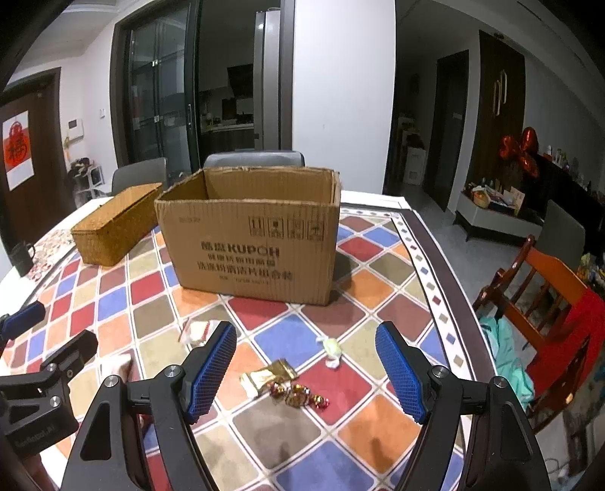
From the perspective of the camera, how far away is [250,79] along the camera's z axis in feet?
8.74

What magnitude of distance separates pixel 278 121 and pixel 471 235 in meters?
2.06

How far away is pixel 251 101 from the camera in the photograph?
2.97 m

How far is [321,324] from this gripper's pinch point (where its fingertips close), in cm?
17.2

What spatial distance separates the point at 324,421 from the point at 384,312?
17.2 cm

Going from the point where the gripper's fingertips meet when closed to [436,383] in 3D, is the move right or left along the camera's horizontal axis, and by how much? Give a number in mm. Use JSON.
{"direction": "right", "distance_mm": 46}

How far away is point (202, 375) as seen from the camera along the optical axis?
0.236ft

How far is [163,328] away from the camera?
0.27 metres

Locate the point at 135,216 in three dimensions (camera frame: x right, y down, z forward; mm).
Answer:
(-392, -101, 427)

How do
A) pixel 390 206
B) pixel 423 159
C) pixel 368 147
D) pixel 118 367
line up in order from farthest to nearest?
pixel 423 159 > pixel 368 147 > pixel 390 206 > pixel 118 367

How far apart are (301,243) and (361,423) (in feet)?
0.67

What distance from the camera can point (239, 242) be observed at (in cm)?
26.4

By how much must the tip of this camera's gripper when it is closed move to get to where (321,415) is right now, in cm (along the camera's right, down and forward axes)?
(1.5, 11.9, 6.7)

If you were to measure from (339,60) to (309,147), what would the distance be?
1.943 feet

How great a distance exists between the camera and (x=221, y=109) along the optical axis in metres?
3.07

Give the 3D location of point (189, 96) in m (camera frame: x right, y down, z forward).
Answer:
(-0.816, -1.152, 1.186)

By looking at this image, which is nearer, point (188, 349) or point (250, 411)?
point (250, 411)

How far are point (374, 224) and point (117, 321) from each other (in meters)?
0.55

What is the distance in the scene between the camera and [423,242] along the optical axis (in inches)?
18.12

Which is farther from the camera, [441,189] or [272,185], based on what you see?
[441,189]

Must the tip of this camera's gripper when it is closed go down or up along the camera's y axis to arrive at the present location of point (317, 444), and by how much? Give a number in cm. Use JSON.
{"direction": "down", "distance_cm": 13.8}

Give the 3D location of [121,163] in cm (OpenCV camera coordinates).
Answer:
(-160.5, -84.3, 142.7)

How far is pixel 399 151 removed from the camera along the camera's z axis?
3.08 metres

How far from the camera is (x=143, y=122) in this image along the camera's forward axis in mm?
1310

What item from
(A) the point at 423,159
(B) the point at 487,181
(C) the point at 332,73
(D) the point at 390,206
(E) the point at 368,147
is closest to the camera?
(D) the point at 390,206

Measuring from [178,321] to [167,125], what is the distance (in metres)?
1.78
